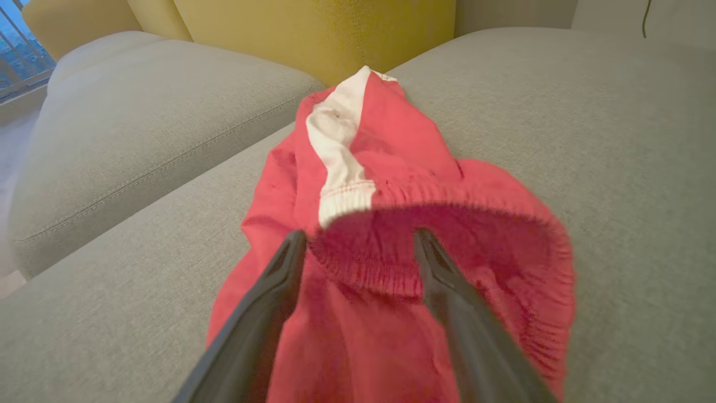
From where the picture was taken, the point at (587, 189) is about 7.0 inches away.
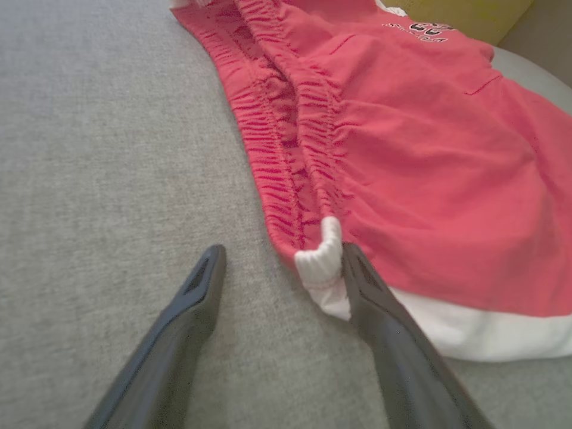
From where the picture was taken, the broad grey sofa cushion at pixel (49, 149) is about 4.5 inches away.
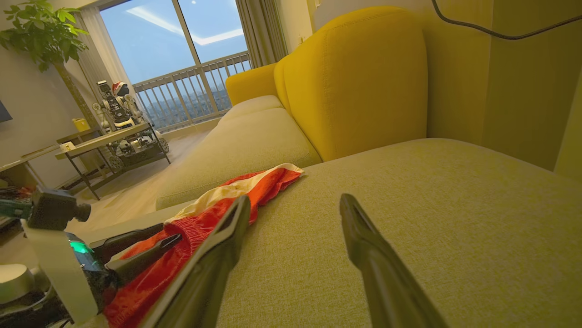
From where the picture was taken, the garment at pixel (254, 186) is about 15.0 inches away.
